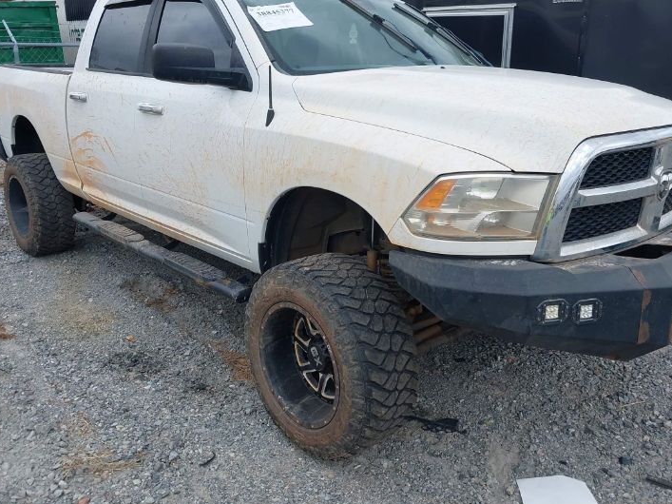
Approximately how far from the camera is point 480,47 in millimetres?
7076

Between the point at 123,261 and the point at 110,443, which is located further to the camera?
the point at 123,261

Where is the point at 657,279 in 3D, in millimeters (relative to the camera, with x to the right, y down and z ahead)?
(1143, 96, 2368)

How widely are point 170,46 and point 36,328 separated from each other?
214 centimetres

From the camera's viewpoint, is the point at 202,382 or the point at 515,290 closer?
the point at 515,290

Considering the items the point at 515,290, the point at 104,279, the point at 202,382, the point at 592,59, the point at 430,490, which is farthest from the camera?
the point at 592,59

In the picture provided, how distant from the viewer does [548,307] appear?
2.29 metres

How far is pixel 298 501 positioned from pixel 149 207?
2.15 meters

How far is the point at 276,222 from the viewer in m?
3.21

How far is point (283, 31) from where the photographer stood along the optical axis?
10.9ft

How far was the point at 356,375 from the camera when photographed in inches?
103

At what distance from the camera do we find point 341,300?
2668 millimetres

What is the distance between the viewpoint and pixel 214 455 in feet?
9.85

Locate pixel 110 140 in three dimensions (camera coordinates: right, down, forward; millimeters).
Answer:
(-1423, -706, 4225)

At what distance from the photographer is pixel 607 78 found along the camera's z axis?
6.31 meters

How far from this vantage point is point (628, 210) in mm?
2623

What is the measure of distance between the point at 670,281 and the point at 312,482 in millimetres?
1628

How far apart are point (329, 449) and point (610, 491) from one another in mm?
1179

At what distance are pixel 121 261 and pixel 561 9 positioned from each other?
4.62 meters

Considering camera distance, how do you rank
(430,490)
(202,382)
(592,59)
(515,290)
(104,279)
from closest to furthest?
(515,290)
(430,490)
(202,382)
(104,279)
(592,59)

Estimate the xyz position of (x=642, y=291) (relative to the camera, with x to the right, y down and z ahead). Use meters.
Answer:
(1.07, 0.14, 2.32)

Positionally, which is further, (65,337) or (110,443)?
(65,337)

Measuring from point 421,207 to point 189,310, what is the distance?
2557 mm
